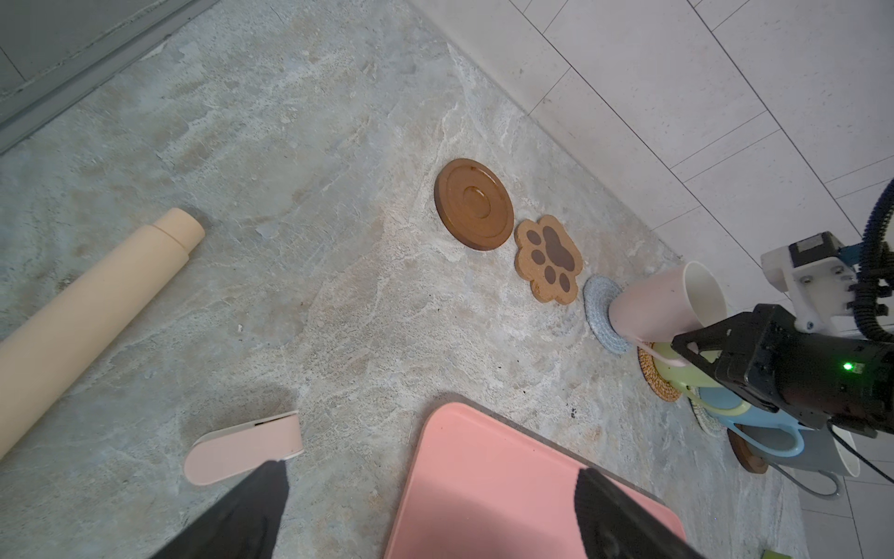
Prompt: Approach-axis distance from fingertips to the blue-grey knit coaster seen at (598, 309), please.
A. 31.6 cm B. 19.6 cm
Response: A

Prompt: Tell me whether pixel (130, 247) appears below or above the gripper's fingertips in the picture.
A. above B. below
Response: A

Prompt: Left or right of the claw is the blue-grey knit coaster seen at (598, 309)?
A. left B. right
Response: B

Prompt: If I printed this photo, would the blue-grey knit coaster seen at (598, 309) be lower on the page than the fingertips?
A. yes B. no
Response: B

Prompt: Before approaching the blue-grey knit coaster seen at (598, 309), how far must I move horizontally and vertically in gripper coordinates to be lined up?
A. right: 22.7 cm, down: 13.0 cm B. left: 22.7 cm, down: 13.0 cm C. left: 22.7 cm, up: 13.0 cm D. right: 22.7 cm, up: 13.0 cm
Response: A

